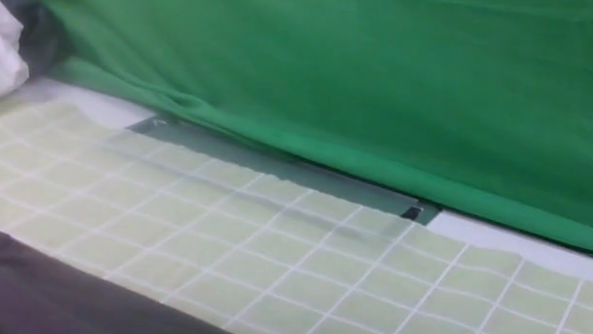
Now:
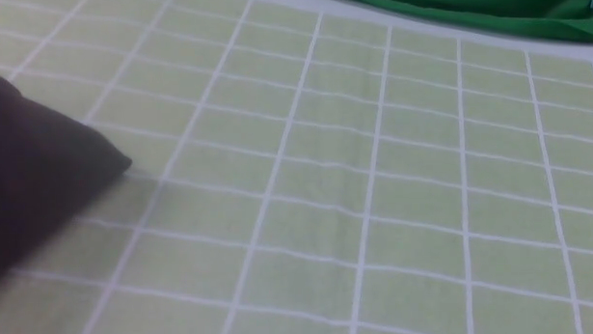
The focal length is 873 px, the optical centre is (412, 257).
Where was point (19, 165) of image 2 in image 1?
out of view
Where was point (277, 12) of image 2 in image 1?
out of view
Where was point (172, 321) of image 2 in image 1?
out of view
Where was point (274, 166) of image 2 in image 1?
out of view
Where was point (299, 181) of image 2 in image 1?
out of view
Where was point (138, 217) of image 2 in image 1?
out of view
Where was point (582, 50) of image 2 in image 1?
out of view
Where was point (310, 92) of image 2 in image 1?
out of view
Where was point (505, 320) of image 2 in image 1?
out of view
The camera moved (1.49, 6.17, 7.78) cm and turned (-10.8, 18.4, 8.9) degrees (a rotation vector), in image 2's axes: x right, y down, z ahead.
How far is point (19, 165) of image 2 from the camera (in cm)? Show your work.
Match in image 1: out of view, so can't triangulate
Estimated depth ≈ 34.6 cm
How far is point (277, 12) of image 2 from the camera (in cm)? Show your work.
Match in image 1: out of view, so can't triangulate
Estimated depth ≈ 59.5 cm
